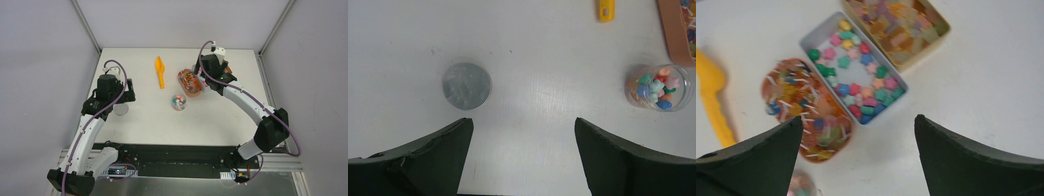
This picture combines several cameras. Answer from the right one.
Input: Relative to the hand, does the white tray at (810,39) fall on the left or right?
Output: Left.
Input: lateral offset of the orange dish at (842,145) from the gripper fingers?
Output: 2.7 cm to the left.
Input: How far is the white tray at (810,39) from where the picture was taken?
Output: 33.4 cm.
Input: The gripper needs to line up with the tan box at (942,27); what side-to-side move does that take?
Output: 14.3 cm to the right.
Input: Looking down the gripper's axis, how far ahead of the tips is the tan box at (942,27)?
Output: 21.6 cm.
